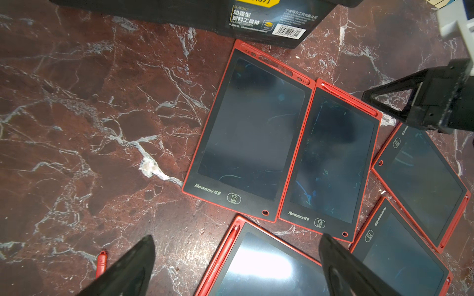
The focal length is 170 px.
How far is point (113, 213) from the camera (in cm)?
20.4
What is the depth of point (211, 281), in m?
0.22
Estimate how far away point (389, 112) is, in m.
0.24
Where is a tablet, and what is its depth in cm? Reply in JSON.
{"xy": [329, 173], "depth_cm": 27.3}
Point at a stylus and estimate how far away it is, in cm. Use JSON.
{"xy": [214, 268], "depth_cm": 22.4}
